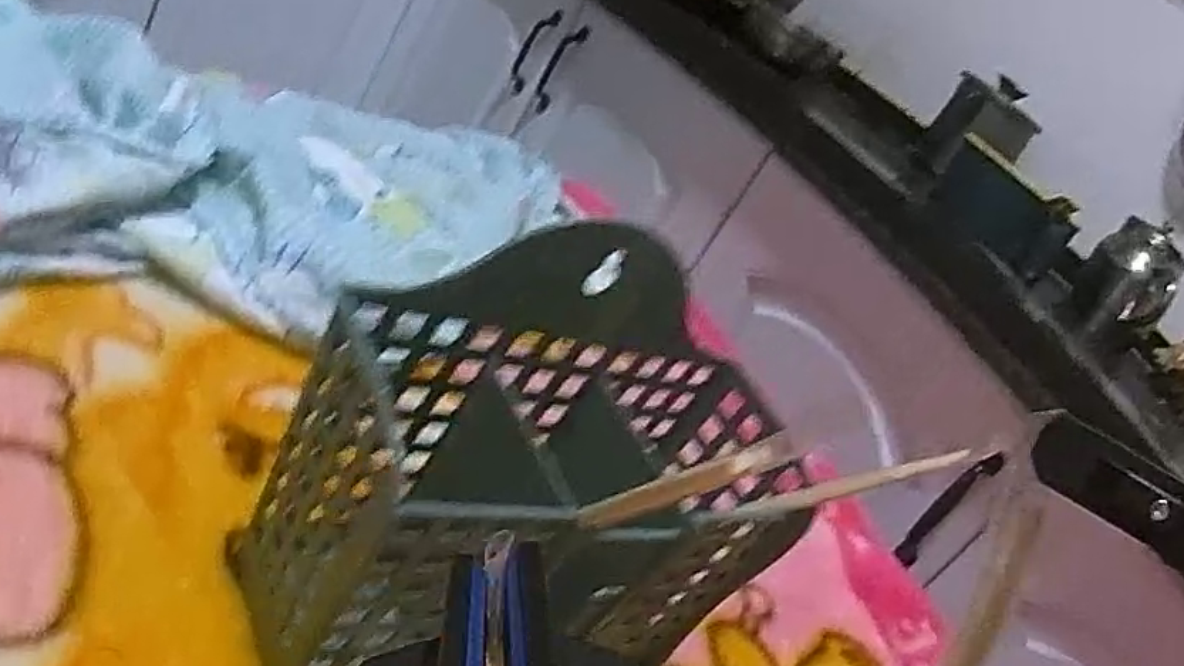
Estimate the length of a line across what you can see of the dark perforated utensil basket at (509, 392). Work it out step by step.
Actual span ~ 21.1 cm
Edges: (232, 542), (764, 407)
Span in pixels = sqrt((764 - 232)**2 + (542 - 407)**2) = 549 px
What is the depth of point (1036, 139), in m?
1.045
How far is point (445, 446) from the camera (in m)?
0.300
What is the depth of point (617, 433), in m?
0.308
